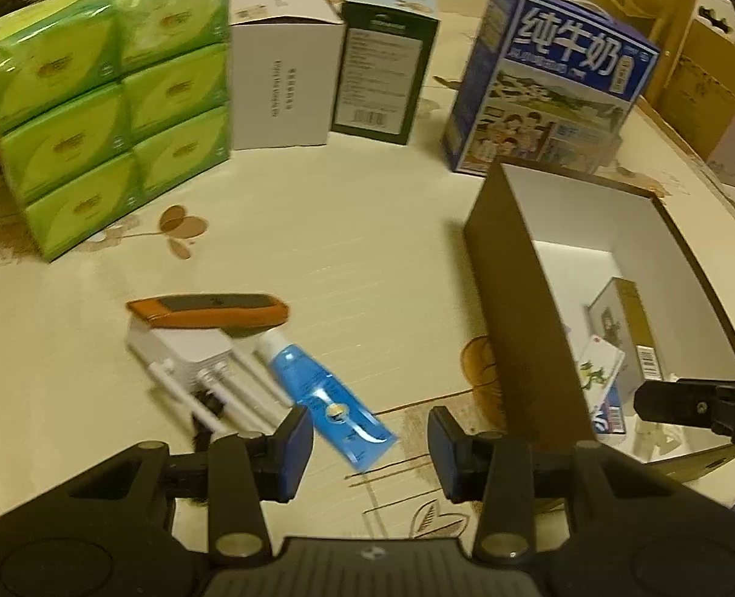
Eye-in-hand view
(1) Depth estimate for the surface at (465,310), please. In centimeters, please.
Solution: The camera is 46.8 cm from the surface at (465,310).
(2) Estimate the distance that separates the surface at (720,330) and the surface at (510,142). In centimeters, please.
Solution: approx 36.9 cm
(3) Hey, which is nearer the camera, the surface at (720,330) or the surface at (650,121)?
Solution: The surface at (720,330), it seems.
